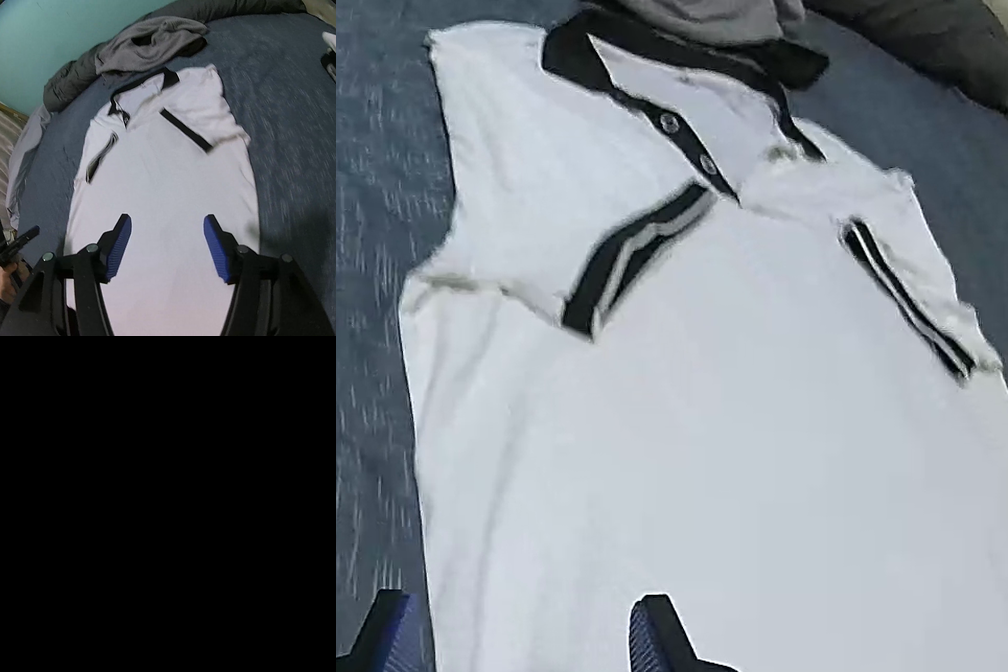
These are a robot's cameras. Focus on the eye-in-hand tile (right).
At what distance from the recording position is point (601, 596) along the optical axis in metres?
0.23

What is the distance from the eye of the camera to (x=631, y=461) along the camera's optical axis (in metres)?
0.28

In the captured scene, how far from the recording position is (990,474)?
42.2cm

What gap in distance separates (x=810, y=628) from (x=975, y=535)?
0.17m

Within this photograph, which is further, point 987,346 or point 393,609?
point 987,346

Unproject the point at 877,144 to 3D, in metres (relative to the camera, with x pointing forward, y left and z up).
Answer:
(0.724, -0.252, 0.230)

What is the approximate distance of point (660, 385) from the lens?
0.31 metres

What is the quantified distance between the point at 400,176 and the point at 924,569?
359mm

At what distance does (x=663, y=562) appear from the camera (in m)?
0.25

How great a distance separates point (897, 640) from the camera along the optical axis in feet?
0.95

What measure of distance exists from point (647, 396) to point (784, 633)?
0.413ft

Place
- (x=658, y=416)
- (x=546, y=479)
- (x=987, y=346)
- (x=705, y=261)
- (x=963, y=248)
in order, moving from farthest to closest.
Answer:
(x=963, y=248), (x=987, y=346), (x=705, y=261), (x=658, y=416), (x=546, y=479)

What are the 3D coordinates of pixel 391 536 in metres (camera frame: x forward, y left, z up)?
(0.205, 0.099, -0.070)

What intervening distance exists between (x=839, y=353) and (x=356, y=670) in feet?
1.20

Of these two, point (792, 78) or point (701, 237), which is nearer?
point (701, 237)

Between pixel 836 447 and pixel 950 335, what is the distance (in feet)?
0.69

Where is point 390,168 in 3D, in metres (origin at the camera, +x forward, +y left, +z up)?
(0.318, 0.147, 0.095)

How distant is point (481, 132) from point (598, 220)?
90 mm

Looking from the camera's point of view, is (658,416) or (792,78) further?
(792,78)

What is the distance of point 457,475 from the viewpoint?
0.23 metres

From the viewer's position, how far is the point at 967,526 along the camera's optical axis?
1.220 feet

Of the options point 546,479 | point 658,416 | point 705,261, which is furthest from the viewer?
point 705,261

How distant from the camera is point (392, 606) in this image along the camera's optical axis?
9.7 centimetres
